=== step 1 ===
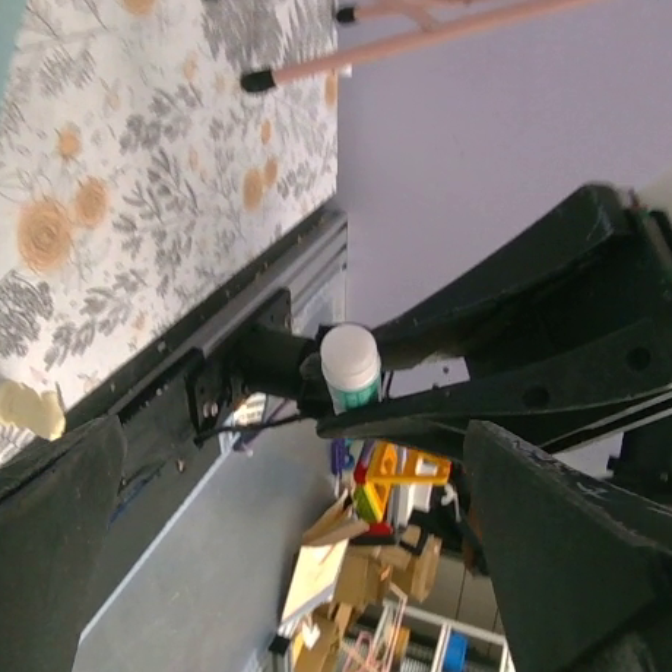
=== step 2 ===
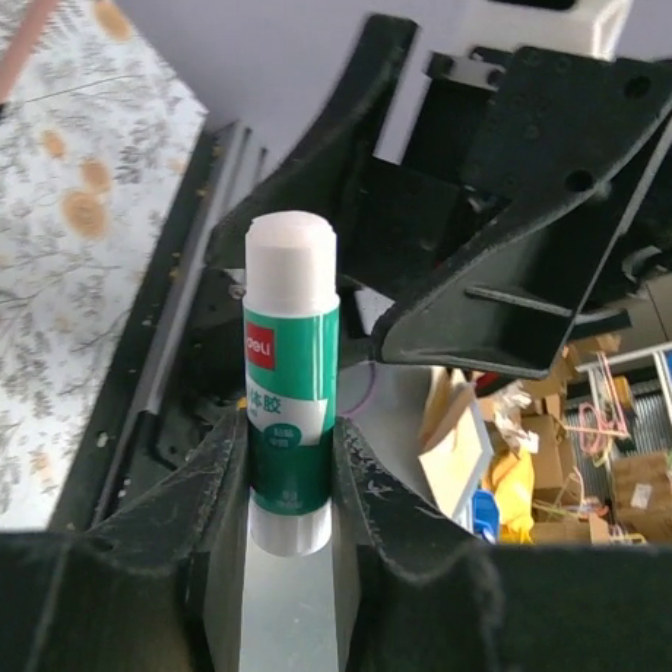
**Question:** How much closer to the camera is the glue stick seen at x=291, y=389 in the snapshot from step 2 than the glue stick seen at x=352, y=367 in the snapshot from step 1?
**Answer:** 7.6 cm

